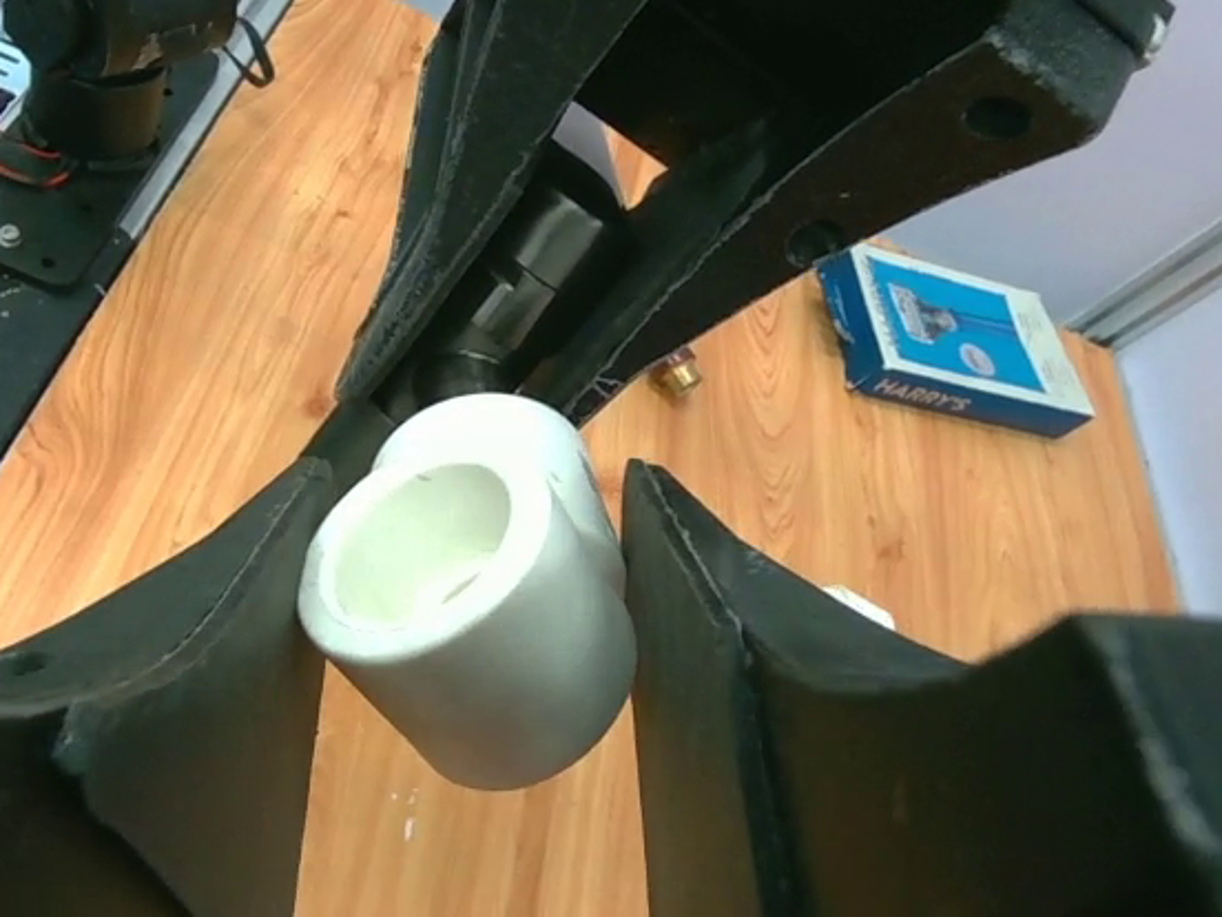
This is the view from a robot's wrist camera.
which is wider irl, the white elbow fitting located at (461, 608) or the blue box located at (950, 339)? -> the blue box
If the robot picked up the white elbow fitting, which horizontal direction would it need to carry it to reach the blue box located at (950, 339)? -> right
relative to the camera, is the white elbow fitting farther or closer than the blue box located at (950, 339)? -> closer
Tell me if the blue box located at (950, 339) is up or down from the white elbow fitting in this photo. -> up
